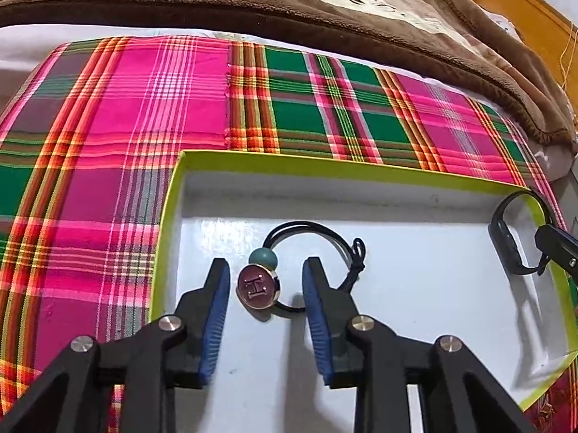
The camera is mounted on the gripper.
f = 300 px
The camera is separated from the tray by 9.7 centimetres.
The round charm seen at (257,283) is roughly 1.9 centimetres across.
